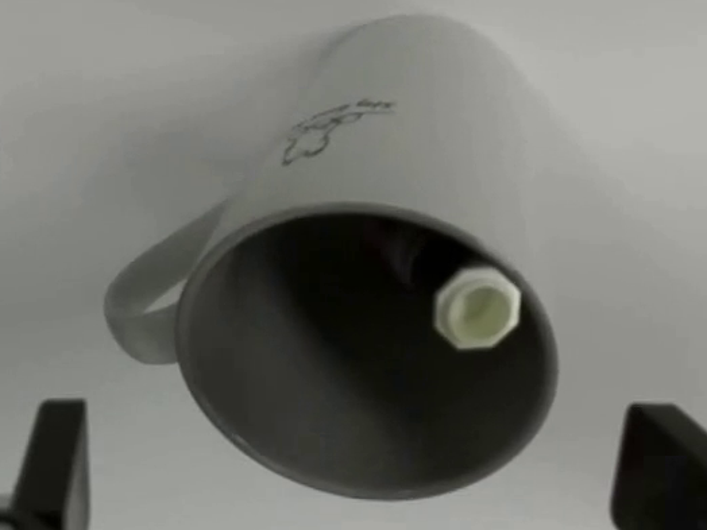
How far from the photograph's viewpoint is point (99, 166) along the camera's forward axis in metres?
0.360

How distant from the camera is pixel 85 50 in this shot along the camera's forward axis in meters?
0.333

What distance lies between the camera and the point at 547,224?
351 millimetres

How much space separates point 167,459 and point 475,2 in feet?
0.806

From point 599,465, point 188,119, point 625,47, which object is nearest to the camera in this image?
point 625,47

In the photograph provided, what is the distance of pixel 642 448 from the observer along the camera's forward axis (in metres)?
0.162

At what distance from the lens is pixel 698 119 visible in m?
0.324

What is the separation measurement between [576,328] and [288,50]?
144mm

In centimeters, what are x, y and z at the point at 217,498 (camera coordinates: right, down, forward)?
(-6.3, 11.0, 45.6)

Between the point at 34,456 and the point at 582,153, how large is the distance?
0.241 meters

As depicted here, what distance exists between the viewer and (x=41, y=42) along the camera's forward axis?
0.334 metres

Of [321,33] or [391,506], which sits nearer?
[321,33]

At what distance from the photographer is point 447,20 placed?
0.309m

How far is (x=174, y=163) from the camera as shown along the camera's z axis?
13.99 inches

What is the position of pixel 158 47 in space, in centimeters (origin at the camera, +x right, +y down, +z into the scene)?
(-6.5, -7.3, 33.0)

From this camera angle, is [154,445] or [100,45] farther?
[154,445]

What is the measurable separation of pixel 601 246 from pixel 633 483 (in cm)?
19.7
